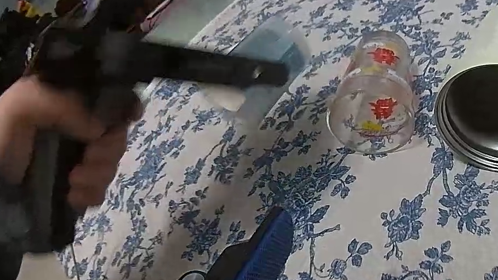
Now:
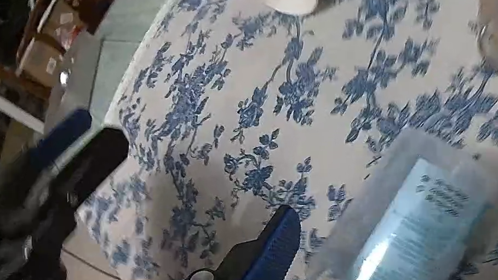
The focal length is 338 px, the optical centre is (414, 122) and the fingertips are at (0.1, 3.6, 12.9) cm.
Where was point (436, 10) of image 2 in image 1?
[324, 111]
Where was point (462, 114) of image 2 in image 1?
[324, 178]
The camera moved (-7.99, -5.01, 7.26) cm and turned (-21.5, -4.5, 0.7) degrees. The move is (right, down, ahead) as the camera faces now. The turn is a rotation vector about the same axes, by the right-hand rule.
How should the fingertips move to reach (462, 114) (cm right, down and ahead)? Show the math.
Same point in image 1: (324, 178)
Lens distortion: small
Corrected for the turn = (324, 178) rotated by (21.5, 4.5, -0.7) degrees = (351, 51)
Disparity in x = 351 − 462 = -111 px
Pixels from centre = 351 − 414 = -63 px
Depth = (focal length × move right − pixels from centre × move ahead) ÷ disparity = (338 × (-7.99) − (-63) × 7.26) ÷ (-111) = (-2700.62 − (-457.38)) ÷ (-111) = -2243.24 ÷ (-111) = 20.2 cm
Right of the camera = (x − centre x) × depth ÷ focal length = (462 − 414) × 20.2 ÷ 338 = 2.9 cm
Down from the camera = (y − centre y) × depth ÷ focal length = (114 − 122) × 20.2 ÷ 338 = -0.5 cm
Offset = (right, down, depth) − fingertips = (2.9, -0.5, 20.2) − (0.1, 3.6, 12.9) = (2.8, -4.1, 7.3) cm
Between the fingers? no
